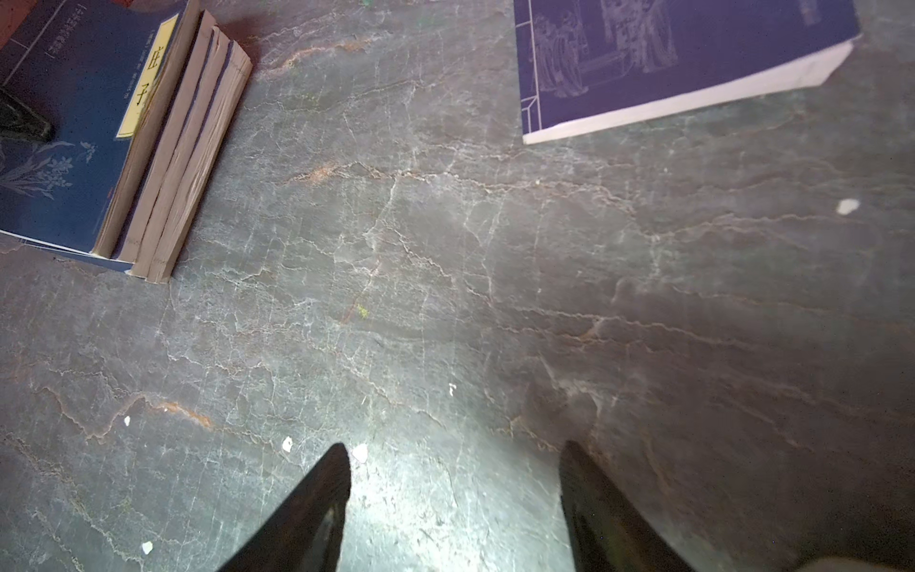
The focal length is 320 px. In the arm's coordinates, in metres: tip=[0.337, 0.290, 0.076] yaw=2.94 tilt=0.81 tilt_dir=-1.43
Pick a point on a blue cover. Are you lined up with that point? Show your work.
Blue cover: pixel (617, 54)
Going straight down, the gripper lands at: (497, 435)
Offset right in the image ≈ 0.072 m
Offset up in the image ≈ 0.176 m
Image right, in the arm's axes = (cos(yaw), sin(yaw)) = (cos(2.94), sin(2.94)) = (-0.980, 0.200)
Image up, in the arm's axes = (-sin(yaw), cos(yaw)) = (-0.200, -0.980)
Move = offset right × image right + offset up × image up = 0.072 × (-0.980, 0.200) + 0.176 × (-0.200, -0.980) = (-0.106, -0.158) m
Goal = tip + move = (0.337, 0.290) + (-0.106, -0.158) = (0.231, 0.132) m
Length of the move = √((-0.106)² + (-0.158)²) = 0.190 m
Lined up (within 0.02 m)? 0.190 ≥ 0.02, so no
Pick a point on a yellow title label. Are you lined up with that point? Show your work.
Yellow title label: pixel (154, 60)
Going straight down, the gripper lands at: (497, 435)
Offset right in the image ≈ -0.228 m
Offset up in the image ≈ 0.226 m
Image right, in the arm's axes = (cos(yaw), sin(yaw)) = (cos(2.94), sin(2.94)) = (-0.980, 0.200)
Image up, in the arm's axes = (-sin(yaw), cos(yaw)) = (-0.200, -0.980)
Move = offset right × image right + offset up × image up = -0.228 × (-0.980, 0.200) + 0.226 × (-0.200, -0.980) = (0.178, -0.267) m
Goal = tip + move = (0.337, 0.290) + (0.178, -0.267) = (0.515, 0.023) m
Length of the move = √(0.178² + (-0.267)²) = 0.321 m
Lined up (within 0.02 m)? 0.321 ≥ 0.02, so no
